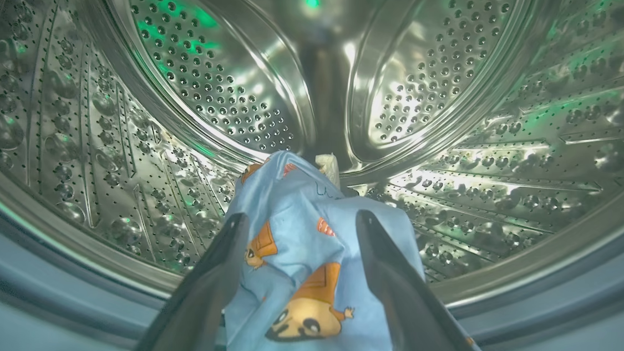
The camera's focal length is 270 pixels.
Query: Check whether the spot at pixel <557, 158> lies at a greater depth than the steel drum at <454, 88>.
Result: Nope.
Query: Now determine: the spot at pixel <555, 192> or the spot at pixel <404, 174>, which is farther from the camera?
Result: The spot at pixel <404, 174>.
Query: how far away is the spot at pixel <559, 132> from the camera in this shot
Result: Roughly 24.8 cm.
Query: What distance separates the spot at pixel <242, 106> from the camera?
Result: Roughly 36.5 cm.
Query: Tell me if the spot at pixel <545, 154> is nearer to the camera than 12 cm.
Result: Nope.
Query: Find the distance between the spot at pixel <539, 99> and the camera.
Result: Roughly 27.3 cm.
